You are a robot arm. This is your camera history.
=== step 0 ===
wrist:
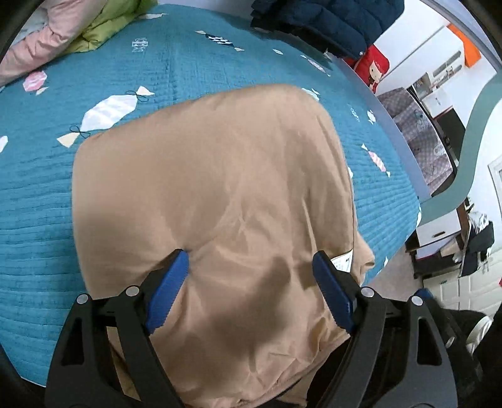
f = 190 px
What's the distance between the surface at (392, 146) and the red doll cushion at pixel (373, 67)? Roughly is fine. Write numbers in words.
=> Eighty centimetres
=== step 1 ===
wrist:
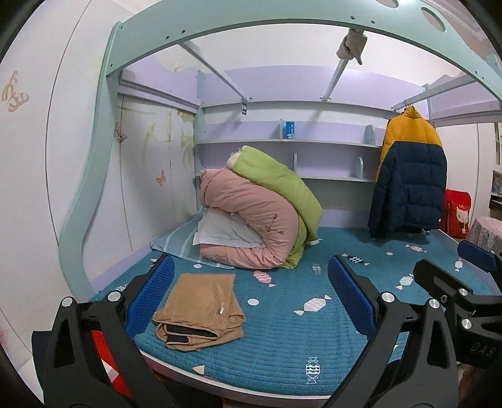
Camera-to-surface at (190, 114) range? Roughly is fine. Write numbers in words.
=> One hundred thirty-one centimetres
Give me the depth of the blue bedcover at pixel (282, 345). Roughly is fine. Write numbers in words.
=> Forty-six centimetres
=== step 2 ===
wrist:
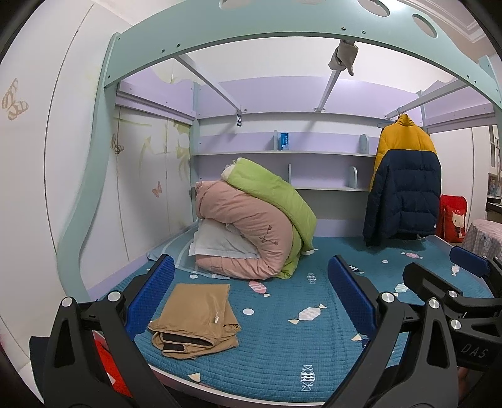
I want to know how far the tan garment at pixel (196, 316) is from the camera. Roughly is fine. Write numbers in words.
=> Fifty-two centimetres
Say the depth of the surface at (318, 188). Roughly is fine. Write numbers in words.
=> One hundred twenty-two centimetres
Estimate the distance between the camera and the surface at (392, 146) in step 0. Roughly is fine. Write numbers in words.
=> Seventy-one centimetres
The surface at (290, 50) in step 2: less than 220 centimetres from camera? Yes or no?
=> Yes
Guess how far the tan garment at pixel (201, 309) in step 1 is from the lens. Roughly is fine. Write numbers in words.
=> Fifty-two centimetres
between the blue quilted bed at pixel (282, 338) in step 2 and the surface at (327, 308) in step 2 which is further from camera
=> The surface at (327, 308) in step 2
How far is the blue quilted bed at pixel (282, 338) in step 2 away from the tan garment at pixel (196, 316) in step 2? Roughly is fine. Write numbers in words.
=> Twenty-nine centimetres
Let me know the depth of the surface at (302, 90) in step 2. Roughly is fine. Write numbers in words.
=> One hundred twenty-two centimetres
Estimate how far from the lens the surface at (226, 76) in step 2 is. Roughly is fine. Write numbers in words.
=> One hundred thirty-three centimetres
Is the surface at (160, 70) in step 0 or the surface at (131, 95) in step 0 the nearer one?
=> The surface at (131, 95) in step 0
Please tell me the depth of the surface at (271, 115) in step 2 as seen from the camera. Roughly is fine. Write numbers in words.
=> One hundred thirty-five centimetres
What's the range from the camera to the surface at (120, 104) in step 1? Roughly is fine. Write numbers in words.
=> Sixty-seven centimetres
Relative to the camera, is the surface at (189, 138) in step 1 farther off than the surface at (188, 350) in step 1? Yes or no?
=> Yes
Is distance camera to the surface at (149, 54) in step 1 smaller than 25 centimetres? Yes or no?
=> No
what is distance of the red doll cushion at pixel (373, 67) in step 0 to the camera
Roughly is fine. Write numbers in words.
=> Ninety-four centimetres
